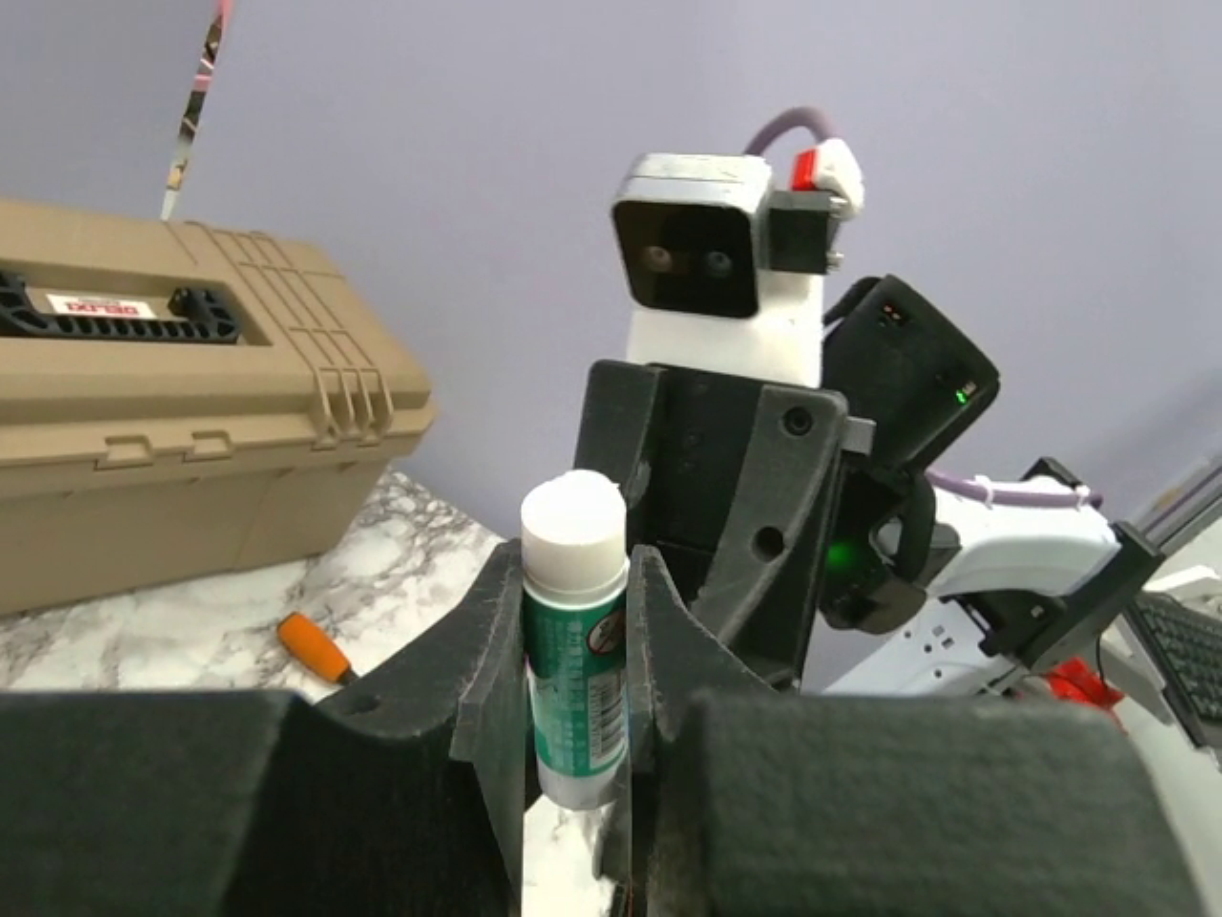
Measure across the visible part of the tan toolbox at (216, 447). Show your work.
Actual span ~ 27.7 cm
Edges: (216, 230), (216, 572)
Span in pixels = 572 - 230 = 342 px
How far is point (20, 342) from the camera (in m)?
0.405
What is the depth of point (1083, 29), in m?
0.589
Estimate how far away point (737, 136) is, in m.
0.678
